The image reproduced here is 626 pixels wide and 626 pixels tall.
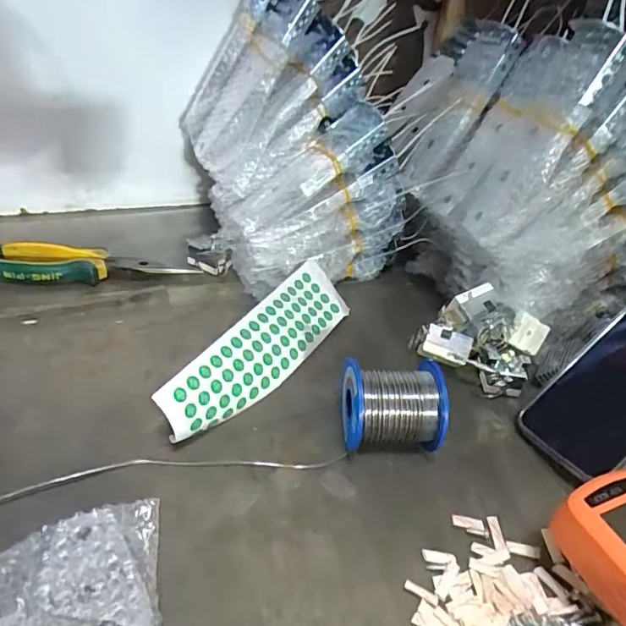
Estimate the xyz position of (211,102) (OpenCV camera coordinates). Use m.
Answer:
(-0.102, -0.210, 0.489)

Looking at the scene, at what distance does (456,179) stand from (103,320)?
340 mm

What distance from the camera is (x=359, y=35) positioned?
19.56 inches

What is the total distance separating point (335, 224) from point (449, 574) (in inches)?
11.97

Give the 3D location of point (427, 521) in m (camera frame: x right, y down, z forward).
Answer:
(0.073, 0.133, 0.311)

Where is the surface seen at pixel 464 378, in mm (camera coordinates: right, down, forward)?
(131, 56, 421)

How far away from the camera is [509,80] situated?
42.8 centimetres

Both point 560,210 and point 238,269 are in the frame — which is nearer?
point 560,210

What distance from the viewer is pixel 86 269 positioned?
46.5 cm

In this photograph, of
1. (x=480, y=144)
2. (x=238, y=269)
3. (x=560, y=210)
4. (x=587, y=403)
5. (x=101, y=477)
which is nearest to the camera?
(x=101, y=477)

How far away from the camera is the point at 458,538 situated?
0.304 metres

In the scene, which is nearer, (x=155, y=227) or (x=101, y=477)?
(x=101, y=477)

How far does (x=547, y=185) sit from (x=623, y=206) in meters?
0.082

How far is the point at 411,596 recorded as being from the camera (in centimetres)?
27.5

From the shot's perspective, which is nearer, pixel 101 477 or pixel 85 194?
pixel 101 477

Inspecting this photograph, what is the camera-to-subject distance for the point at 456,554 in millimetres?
296

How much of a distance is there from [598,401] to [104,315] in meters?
0.538

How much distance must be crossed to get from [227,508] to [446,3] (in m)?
0.565

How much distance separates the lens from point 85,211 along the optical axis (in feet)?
1.932

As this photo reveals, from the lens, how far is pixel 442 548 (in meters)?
0.299

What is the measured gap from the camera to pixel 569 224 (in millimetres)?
388

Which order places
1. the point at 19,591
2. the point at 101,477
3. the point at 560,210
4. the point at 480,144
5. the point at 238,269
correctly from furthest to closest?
the point at 238,269
the point at 480,144
the point at 560,210
the point at 101,477
the point at 19,591

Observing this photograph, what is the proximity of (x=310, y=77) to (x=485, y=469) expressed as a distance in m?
0.363
